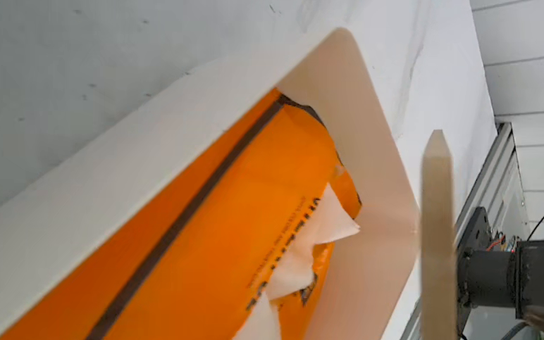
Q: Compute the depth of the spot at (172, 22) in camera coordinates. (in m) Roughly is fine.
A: ~0.27 m
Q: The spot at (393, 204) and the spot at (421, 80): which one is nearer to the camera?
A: the spot at (393, 204)
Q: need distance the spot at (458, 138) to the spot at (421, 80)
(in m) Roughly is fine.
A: ~0.11 m
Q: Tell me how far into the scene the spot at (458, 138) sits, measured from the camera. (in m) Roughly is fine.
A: ~0.56 m
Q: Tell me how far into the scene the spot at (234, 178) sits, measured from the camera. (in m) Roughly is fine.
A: ~0.19 m
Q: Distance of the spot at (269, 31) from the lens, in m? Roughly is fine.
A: ~0.32 m
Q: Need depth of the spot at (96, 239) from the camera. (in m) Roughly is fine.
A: ~0.14 m
